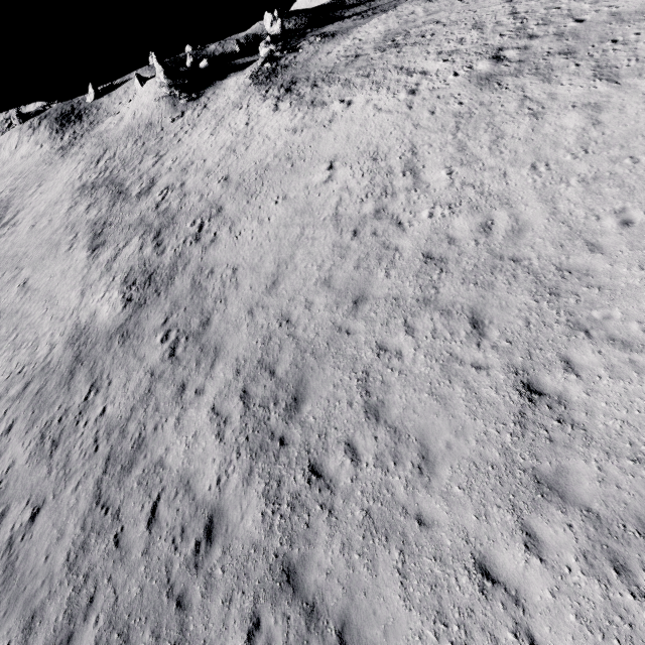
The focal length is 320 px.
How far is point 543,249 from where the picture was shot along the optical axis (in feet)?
33.6

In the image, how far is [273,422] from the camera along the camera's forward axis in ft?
32.0

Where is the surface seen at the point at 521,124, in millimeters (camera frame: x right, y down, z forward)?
(8694, -8650, 14086)

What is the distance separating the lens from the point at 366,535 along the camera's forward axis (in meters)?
7.12

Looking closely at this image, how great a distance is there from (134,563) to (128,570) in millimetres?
184

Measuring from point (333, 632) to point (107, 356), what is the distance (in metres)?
13.7

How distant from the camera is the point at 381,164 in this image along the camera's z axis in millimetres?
16578

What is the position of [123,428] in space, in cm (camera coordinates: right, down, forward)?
(-714, 381, 1156)

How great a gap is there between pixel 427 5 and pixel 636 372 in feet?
132

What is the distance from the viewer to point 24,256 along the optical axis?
26891 mm

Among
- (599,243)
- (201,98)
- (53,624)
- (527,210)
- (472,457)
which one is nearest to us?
(472,457)

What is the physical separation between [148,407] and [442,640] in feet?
35.2

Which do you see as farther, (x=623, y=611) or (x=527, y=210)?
(x=527, y=210)

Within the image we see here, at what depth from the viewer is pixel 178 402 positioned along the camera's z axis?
1150 centimetres

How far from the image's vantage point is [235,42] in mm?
66750

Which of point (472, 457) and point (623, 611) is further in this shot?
point (472, 457)

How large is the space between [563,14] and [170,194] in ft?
86.4

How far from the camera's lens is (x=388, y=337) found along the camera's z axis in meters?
10.4

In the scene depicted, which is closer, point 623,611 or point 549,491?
point 623,611

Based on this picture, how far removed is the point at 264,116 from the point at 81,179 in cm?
2381

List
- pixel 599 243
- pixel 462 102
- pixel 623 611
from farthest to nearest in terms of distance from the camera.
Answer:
pixel 462 102, pixel 599 243, pixel 623 611

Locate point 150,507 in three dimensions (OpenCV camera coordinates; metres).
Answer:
(-4.91, 5.28, 9.21)

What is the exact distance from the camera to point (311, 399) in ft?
32.4
